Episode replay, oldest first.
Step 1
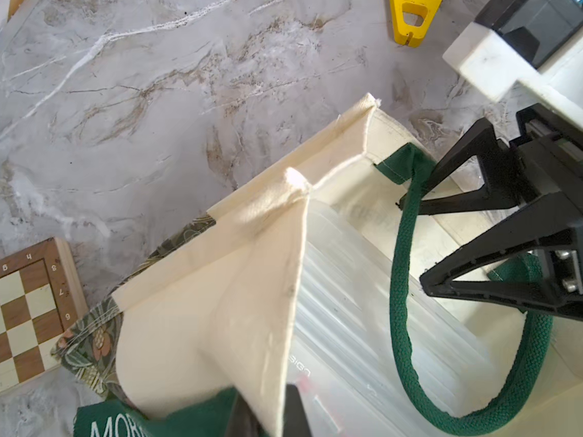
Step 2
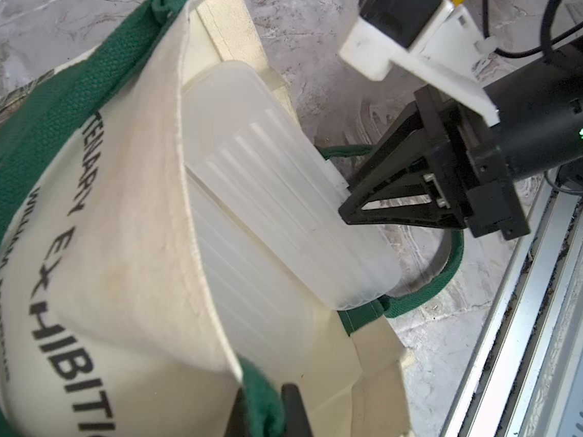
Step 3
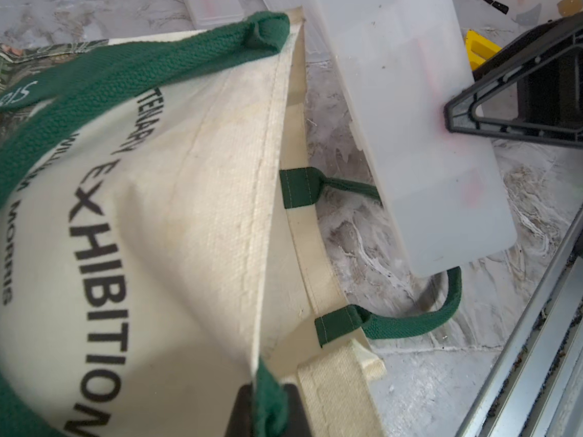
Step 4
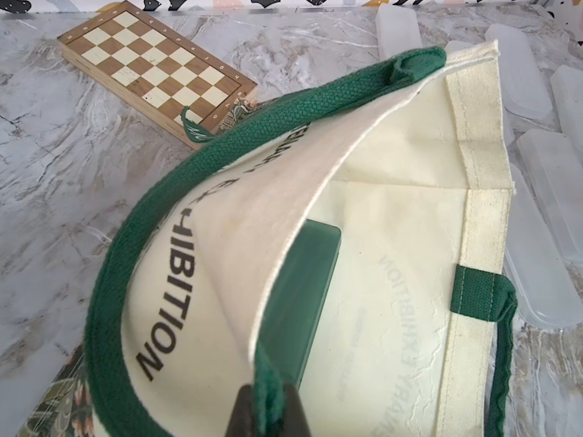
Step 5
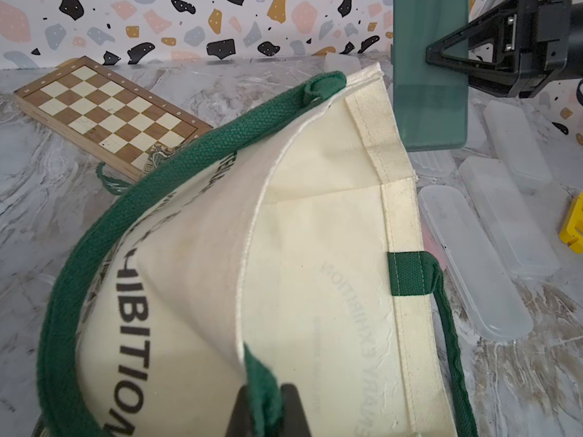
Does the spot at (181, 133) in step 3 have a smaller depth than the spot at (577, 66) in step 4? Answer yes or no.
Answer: Yes
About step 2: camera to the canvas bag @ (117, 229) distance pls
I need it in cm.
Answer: About 11.0 cm
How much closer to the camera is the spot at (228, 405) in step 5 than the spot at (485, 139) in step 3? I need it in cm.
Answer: 11.2 cm
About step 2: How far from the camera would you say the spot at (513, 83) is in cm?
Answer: About 20.8 cm
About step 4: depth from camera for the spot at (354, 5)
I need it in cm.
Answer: About 68.7 cm
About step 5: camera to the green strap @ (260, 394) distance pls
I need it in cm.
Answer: About 8.3 cm
